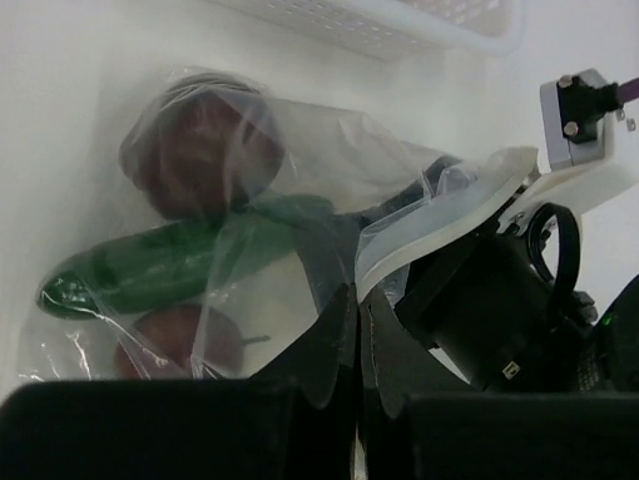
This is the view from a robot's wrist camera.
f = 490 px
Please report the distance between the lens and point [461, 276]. About 0.21 metres.
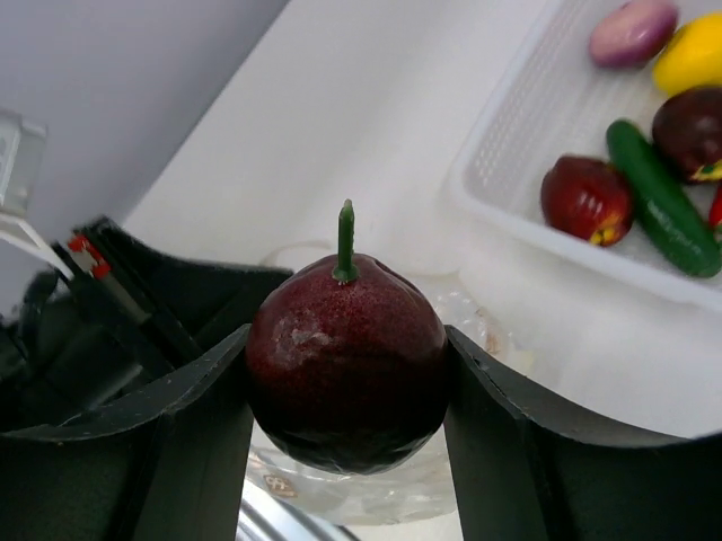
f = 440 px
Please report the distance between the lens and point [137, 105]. About 0.66 metres.
